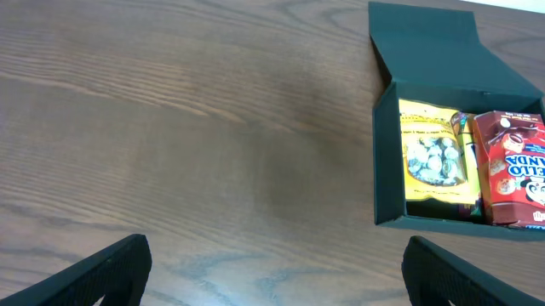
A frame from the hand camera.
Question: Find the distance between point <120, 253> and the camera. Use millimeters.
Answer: Approximately 80 millimeters

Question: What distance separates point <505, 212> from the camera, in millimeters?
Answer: Approximately 305 millimeters

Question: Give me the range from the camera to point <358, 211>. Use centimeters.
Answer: Approximately 38.2 centimeters

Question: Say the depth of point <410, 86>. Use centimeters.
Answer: Approximately 37.0 centimeters

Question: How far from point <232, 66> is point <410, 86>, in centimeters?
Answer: Approximately 27.4 centimeters

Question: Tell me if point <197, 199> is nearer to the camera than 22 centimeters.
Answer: No

